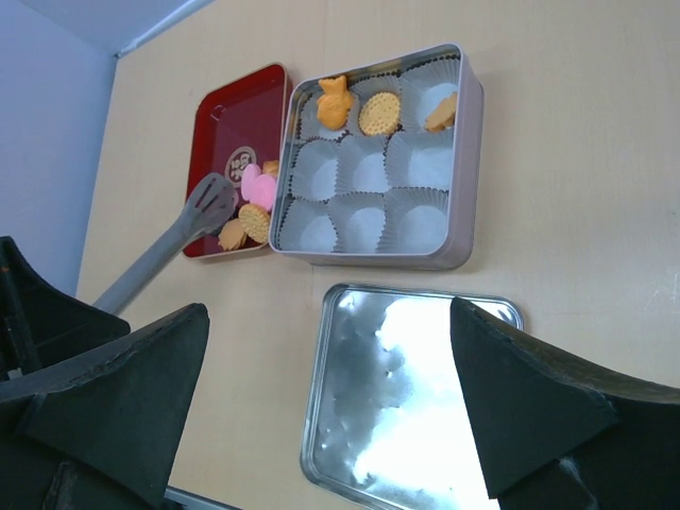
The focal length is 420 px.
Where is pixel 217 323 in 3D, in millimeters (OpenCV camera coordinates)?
(-149, 78, 502)

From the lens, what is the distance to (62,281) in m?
0.74

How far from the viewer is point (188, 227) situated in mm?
455

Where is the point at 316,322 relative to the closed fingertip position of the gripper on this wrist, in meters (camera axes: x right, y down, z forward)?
(-0.021, 0.046, 0.276)

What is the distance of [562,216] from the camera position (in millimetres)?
321

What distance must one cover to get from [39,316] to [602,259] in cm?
40.3

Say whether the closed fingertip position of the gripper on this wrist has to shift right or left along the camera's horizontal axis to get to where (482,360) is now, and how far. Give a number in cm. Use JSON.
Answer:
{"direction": "right", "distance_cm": 4.3}

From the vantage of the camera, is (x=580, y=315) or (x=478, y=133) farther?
(x=478, y=133)

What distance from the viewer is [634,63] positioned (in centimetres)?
31.5

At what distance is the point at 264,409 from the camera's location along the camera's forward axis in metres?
0.44

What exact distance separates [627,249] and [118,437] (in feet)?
1.07

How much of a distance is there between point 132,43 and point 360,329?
0.78 m

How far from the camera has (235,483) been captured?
438mm

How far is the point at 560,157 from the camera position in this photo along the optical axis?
33.0 centimetres

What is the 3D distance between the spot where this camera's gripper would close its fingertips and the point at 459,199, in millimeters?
216

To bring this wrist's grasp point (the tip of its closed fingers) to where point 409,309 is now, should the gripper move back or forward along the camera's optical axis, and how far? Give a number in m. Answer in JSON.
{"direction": "forward", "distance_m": 0.223}

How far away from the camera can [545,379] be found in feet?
0.26

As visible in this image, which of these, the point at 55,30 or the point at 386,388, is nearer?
the point at 386,388

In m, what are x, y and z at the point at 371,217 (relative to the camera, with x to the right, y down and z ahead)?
(0.028, -0.039, 0.405)

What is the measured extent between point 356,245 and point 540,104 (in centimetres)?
19.9

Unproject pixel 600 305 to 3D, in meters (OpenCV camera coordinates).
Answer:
(0.183, 0.034, 0.295)

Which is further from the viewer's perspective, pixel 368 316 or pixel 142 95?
pixel 142 95

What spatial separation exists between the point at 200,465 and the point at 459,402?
31.2 cm

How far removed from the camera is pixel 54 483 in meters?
0.07

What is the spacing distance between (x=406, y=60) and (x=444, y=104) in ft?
0.18

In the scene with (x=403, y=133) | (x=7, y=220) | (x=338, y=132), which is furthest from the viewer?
(x=7, y=220)

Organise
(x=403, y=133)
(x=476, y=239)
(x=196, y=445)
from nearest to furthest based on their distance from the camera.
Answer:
(x=476, y=239), (x=403, y=133), (x=196, y=445)
